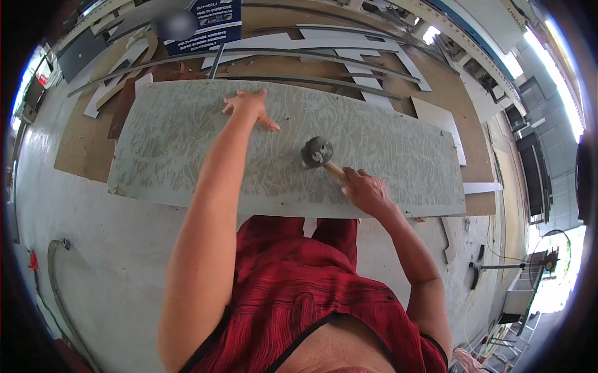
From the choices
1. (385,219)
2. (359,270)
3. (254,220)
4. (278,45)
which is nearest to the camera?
(385,219)

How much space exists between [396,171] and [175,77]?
2.501 ft

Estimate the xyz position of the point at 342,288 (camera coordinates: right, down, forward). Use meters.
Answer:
(0.060, 0.159, 0.236)

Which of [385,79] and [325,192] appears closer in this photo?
[325,192]

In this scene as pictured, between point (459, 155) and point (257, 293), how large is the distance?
914 mm

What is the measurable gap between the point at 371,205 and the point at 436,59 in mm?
1356

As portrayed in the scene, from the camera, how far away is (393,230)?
0.339 m

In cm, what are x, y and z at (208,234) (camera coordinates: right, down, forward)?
(-10.8, 6.7, 19.9)

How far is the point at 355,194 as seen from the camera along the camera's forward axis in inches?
15.32

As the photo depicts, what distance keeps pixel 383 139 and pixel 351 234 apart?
1.027ft

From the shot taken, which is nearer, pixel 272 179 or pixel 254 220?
pixel 272 179

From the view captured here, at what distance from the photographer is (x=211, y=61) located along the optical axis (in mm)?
525

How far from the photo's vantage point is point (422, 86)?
0.698 meters

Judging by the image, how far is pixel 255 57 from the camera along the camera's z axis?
56.7 cm

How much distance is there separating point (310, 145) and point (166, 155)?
0.341 m

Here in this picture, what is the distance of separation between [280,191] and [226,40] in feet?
2.005

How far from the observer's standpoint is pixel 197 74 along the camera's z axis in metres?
0.500

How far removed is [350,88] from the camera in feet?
1.944

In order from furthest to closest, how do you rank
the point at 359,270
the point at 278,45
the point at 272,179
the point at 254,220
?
the point at 359,270
the point at 278,45
the point at 254,220
the point at 272,179

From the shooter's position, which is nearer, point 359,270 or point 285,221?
point 285,221

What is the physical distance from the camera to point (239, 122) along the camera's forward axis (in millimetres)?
317

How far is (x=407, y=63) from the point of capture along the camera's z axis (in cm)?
73.0

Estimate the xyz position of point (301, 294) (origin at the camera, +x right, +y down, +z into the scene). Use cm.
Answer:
(0.1, 14.7, 20.7)
